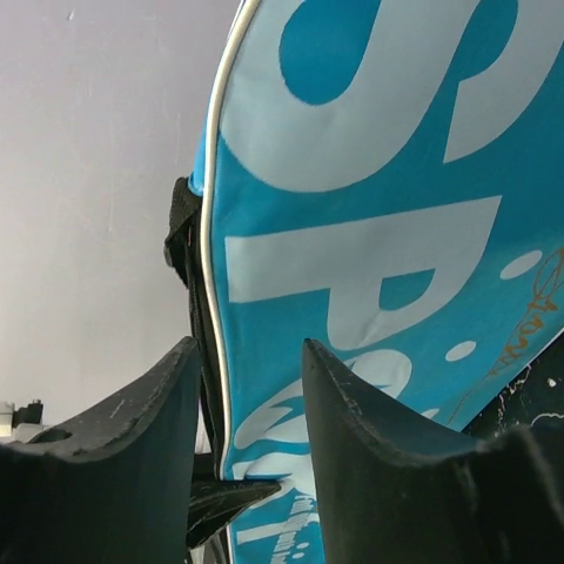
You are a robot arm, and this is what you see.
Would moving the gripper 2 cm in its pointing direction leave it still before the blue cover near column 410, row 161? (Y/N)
Y

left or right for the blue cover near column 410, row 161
Right

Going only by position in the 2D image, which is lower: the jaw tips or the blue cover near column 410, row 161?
The jaw tips

